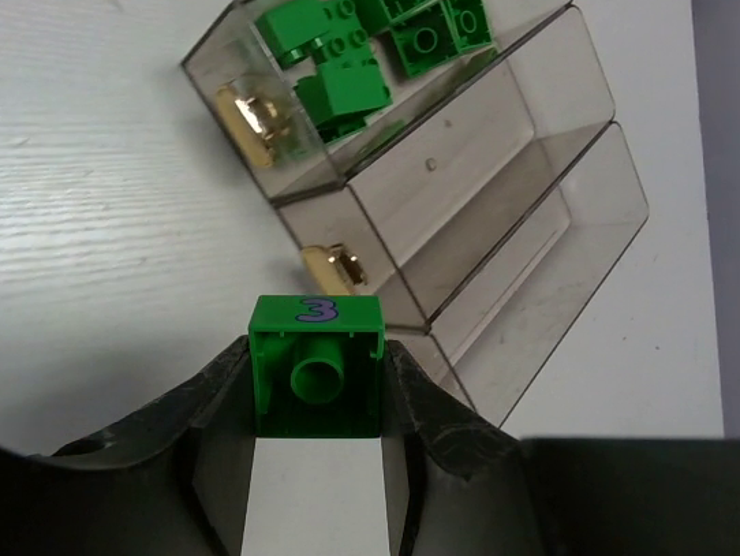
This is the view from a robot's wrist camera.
[request] What depth would a depth sensor at the camera report for the point at column 604, row 359 in inches?
[reply] 18.3 inches
[request] Tell me the distance from the viewpoint to the point at column 712, row 268. Use inches.
[reply] 25.3 inches
[request] Where along the depth axis is the point at column 183, row 306, counting from the camera in inches?
[reply] 9.6 inches
[request] Tell me whether the point at column 686, row 131 is closer to the camera than the point at column 281, row 429. (yes/no)
[reply] No
[request] What's the distance to the point at column 549, row 335 from the camera position in inches?
[reply] 13.0 inches
[request] The point at column 522, row 308 is how far from the camera in inches?
[reply] 14.7 inches
[request] What's the straight distance from the point at column 281, row 429 over to the point at column 712, row 268 in inches?
[reply] 25.9 inches
